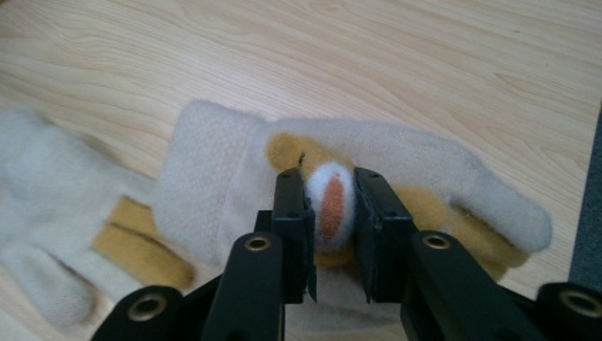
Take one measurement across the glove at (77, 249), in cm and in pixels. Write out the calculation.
Real size ≈ 11.6 cm
Endpoints: (77, 139), (77, 321)
Apparent size = 321 − 139 = 182 px
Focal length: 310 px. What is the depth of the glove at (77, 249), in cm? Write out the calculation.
Depth = focal length × real size ÷ apparent size = 310 × 11.6 ÷ 182 = 19.8 cm
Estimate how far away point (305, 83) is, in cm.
26.1
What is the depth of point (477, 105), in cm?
25.0
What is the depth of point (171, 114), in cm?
25.0
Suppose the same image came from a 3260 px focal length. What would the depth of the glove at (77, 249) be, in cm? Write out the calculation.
Depth = focal length × real size ÷ apparent size = 3260 × 11.6 ÷ 182 = 207.8 cm
